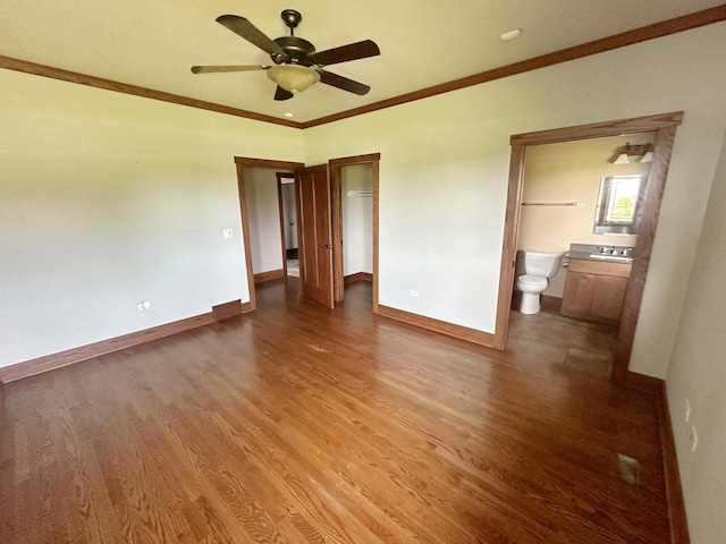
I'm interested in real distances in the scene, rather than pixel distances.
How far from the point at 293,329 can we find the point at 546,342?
9.49 ft

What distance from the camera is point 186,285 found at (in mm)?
3658

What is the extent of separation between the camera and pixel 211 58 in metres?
2.44

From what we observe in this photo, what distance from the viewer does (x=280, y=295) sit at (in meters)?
5.04

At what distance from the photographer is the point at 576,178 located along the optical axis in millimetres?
3857

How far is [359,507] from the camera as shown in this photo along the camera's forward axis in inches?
59.7

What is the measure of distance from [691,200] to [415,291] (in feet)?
7.96

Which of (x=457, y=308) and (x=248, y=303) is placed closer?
(x=457, y=308)

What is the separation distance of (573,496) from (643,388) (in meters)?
1.45

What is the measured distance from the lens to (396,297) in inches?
154

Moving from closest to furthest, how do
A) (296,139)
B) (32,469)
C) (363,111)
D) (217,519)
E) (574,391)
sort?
(217,519) → (32,469) → (574,391) → (363,111) → (296,139)

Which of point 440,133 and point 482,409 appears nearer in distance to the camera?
point 482,409

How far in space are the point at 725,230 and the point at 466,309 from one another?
1.96m

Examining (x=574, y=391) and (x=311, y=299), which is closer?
(x=574, y=391)

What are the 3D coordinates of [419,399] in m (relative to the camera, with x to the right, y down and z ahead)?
(0.44, 1.01, 2.33)

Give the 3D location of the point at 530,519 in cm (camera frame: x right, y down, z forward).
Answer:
(82, 121, 144)

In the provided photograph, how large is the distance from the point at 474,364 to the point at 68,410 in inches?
133

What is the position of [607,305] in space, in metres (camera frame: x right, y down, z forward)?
(2.96, 0.40, 3.58)

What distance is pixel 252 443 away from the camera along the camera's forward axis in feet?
6.31

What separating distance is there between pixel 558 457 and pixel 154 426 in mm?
2665

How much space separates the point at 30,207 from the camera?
261cm

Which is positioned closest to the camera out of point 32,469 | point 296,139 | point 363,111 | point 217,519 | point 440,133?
point 217,519

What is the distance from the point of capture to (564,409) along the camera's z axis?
7.20ft
